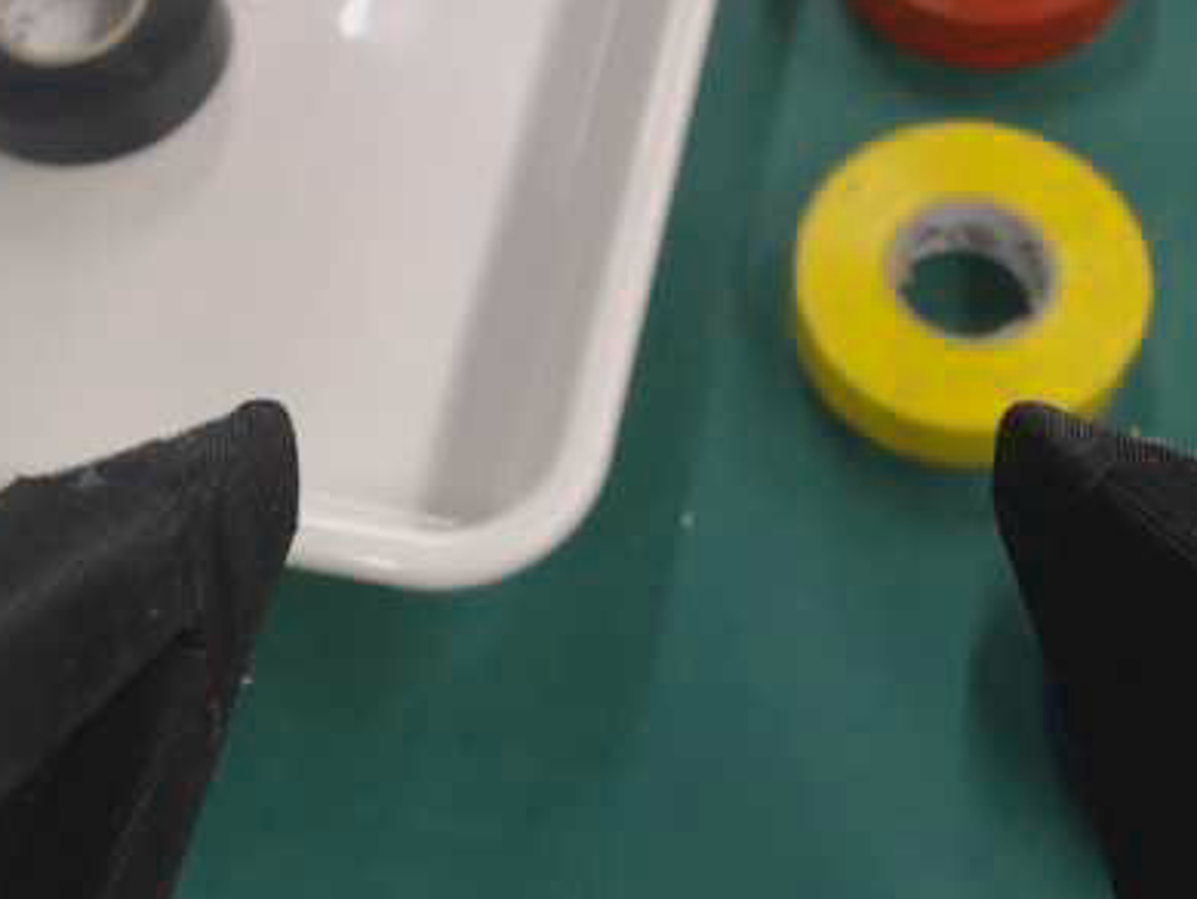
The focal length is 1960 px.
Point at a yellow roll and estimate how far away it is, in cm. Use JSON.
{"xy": [961, 186], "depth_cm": 42.0}
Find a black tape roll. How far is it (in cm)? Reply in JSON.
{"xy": [72, 16], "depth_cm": 45.4}
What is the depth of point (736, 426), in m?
0.415
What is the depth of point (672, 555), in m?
0.402
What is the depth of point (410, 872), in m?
0.373
